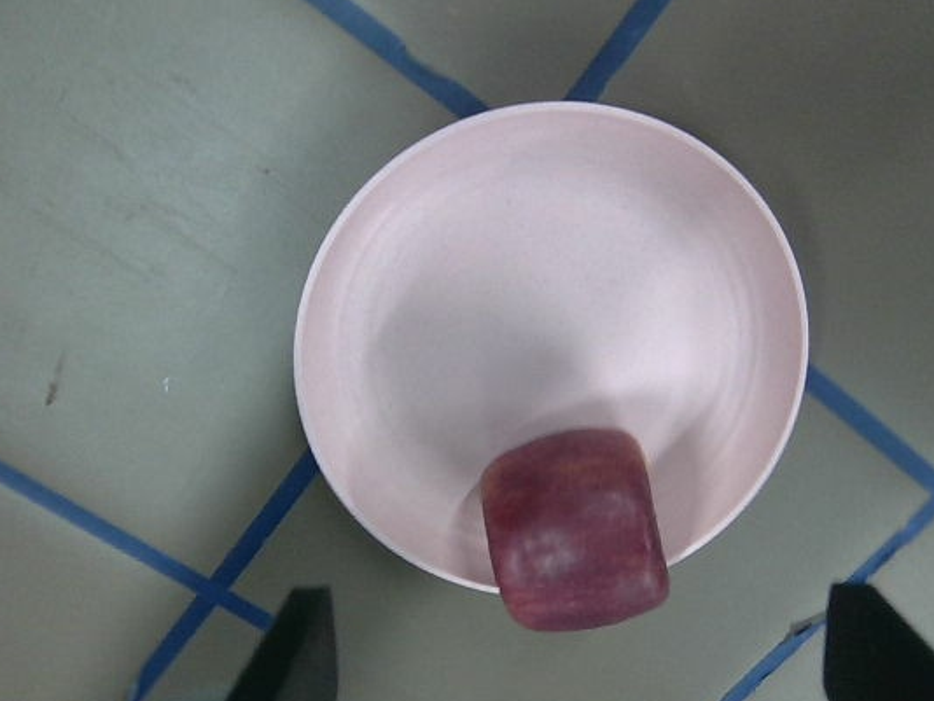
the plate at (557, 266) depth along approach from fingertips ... 178 mm.
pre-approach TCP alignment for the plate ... Left by 0 mm and up by 57 mm.
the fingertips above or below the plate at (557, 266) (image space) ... Below.
